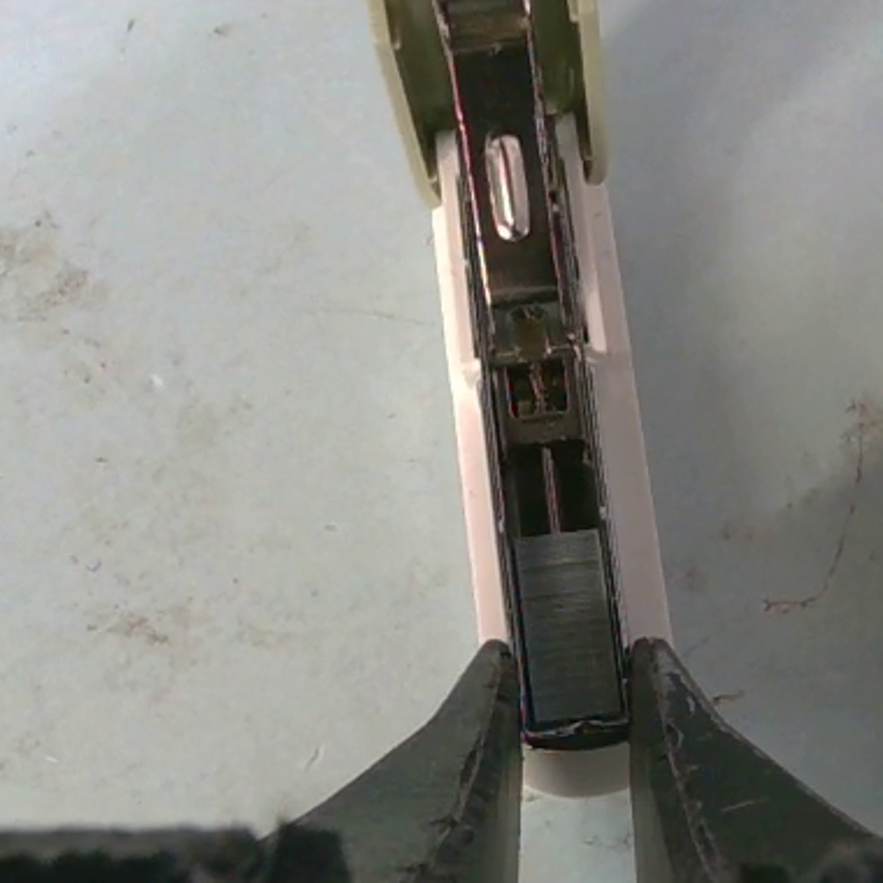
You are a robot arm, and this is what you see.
the open stapler at (x=521, y=242) depth value = 134 mm
object width the grey staples at (x=568, y=602) = 13 mm
the grey staples at (x=568, y=602) maximum length = 26 mm
distance from the open stapler at (x=521, y=242) to the grey staples at (x=568, y=602) = 49 mm
